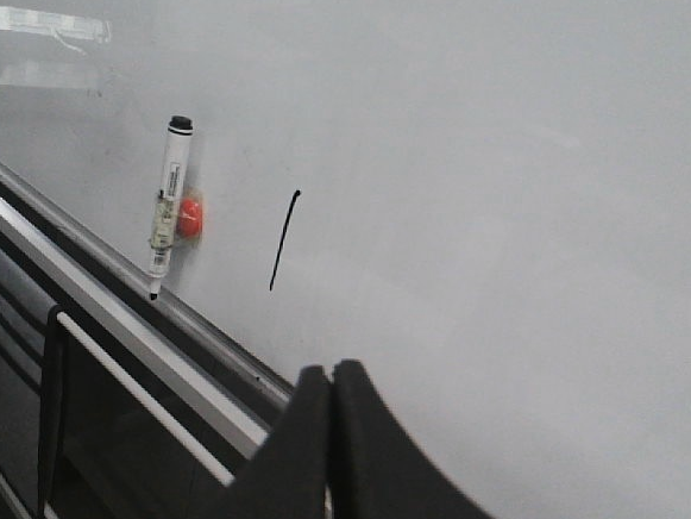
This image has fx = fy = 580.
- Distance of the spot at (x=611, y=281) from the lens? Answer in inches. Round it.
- The camera is 9 inches from the spot at (x=611, y=281).
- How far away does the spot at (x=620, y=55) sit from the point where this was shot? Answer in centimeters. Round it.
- 22 centimeters, roughly.
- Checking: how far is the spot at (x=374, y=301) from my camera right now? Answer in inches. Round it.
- Looks like 13 inches.
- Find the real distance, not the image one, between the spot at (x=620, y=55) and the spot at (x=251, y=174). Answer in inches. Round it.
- Somewhere around 9 inches.
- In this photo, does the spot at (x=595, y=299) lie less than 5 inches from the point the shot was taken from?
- no
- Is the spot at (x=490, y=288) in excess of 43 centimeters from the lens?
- no
